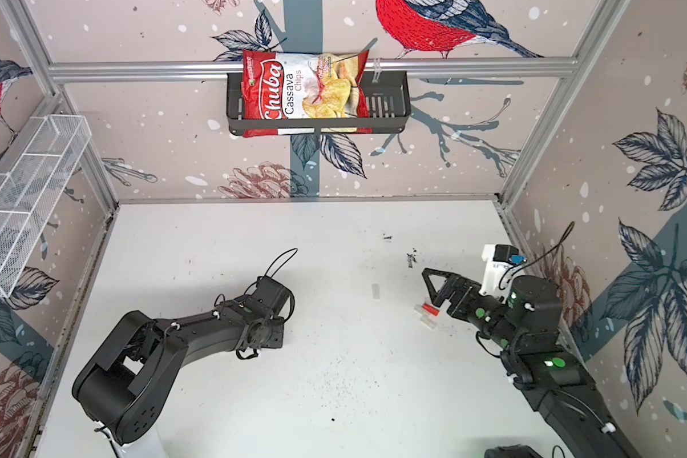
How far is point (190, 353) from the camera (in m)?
0.533
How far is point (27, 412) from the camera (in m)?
0.890
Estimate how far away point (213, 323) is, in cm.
60.7
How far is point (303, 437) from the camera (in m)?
0.815
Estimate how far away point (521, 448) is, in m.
0.684
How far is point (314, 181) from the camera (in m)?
1.233
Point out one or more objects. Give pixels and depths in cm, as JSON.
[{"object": "white wire mesh shelf", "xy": [13, 221], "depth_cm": 77.0}]
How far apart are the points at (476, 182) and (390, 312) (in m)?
0.514
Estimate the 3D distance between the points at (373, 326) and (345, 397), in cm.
18.3
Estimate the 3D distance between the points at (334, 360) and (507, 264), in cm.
41.9
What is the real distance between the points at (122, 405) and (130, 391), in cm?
1.8
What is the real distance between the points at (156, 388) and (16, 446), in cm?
61.3
